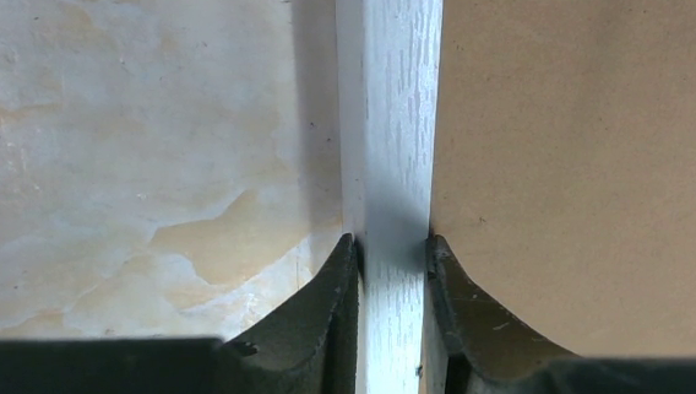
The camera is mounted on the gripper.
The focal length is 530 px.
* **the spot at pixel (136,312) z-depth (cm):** 15.9
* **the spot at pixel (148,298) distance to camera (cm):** 15.8
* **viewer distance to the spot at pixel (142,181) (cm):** 13.8
